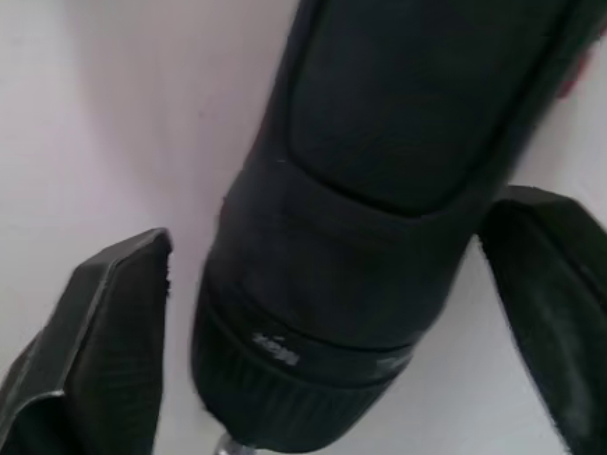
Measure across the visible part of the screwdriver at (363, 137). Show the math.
Physical span ≈ 3.4 cm
Opposite edges: (275, 85), (487, 209)
Span in the image = √((487 − 275)² + (209 − 85)²) = 246 px
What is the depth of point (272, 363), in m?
0.091
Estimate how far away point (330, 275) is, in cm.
8.2
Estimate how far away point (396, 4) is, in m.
0.065
